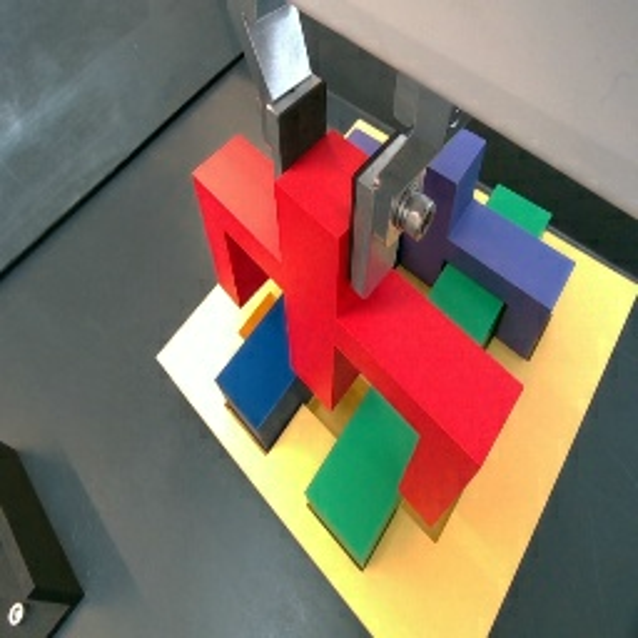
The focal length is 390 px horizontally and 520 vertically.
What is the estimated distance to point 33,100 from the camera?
40.4 centimetres

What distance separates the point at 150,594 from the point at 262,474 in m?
0.112

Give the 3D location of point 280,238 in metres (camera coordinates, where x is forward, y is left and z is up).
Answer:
(0.157, 0.013, 0.024)

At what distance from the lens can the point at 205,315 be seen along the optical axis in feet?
0.922

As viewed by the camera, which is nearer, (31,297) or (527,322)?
(527,322)

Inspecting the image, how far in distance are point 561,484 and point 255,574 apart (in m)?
0.210

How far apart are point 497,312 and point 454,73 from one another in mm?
175

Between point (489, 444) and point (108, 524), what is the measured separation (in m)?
0.272

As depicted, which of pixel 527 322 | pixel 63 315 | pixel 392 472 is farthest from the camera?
pixel 63 315

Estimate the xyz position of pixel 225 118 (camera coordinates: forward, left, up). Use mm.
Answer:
(457, 102, 178)

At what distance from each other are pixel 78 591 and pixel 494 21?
32.6 centimetres

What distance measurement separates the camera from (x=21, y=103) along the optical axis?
1.309ft

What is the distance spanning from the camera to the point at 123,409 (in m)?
0.320

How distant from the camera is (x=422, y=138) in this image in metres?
0.109

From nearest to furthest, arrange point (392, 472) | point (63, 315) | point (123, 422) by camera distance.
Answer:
point (392, 472) → point (123, 422) → point (63, 315)

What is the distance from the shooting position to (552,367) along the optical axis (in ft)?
0.769

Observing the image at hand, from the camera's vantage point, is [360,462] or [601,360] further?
[601,360]

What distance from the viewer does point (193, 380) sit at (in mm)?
261

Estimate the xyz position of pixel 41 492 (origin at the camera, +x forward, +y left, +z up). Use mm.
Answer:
(300, 211, -101)

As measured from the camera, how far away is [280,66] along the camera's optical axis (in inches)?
5.04

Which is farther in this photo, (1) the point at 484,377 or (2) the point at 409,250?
(2) the point at 409,250

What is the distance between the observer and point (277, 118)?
0.129 m

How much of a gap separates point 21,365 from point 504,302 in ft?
1.308
